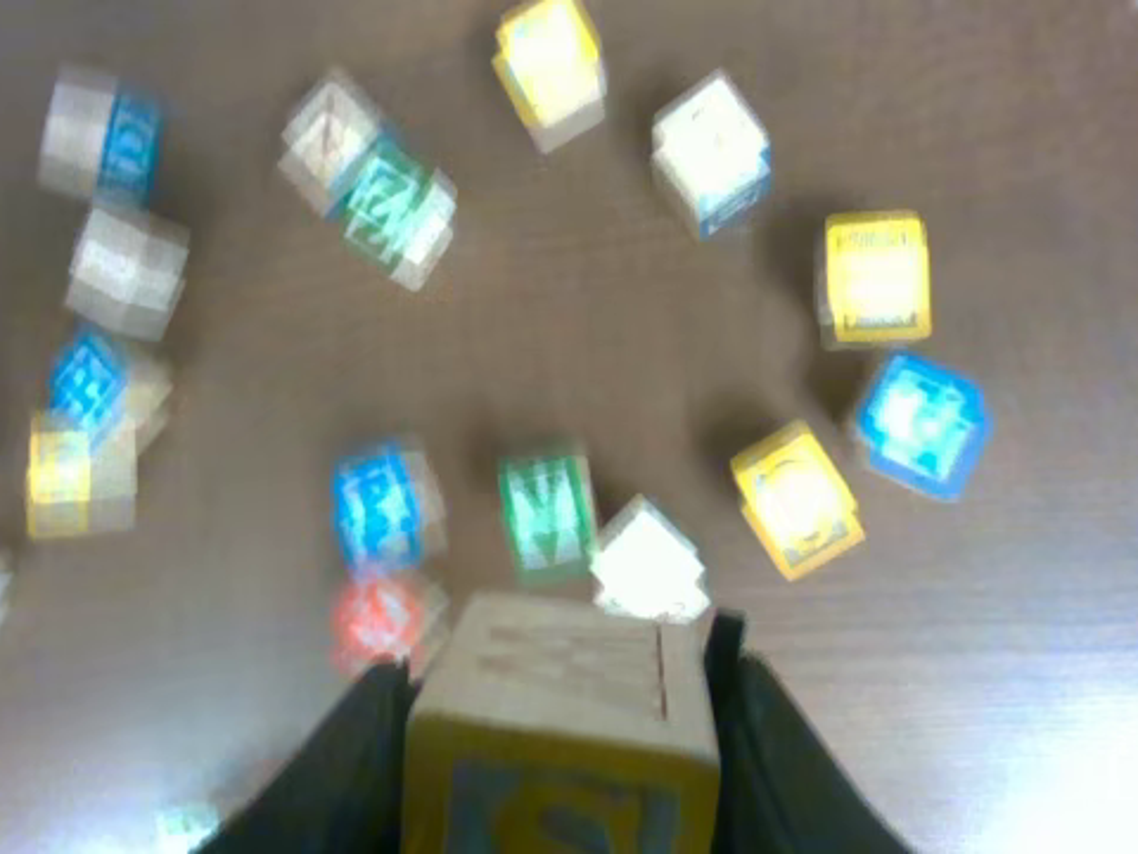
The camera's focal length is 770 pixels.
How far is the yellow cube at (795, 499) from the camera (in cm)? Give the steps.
Physical size ≈ 3.3 cm
Edges: (753, 525), (838, 475)
Size in pixels = √((838 − 753)² + (525 − 475)²) = 99 px
Depth = focal length × physical size / size in pixels = 770 × 3.3 / 99 = 25.7 cm
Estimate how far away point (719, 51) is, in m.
0.299
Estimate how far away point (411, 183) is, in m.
0.295
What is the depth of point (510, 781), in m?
0.068
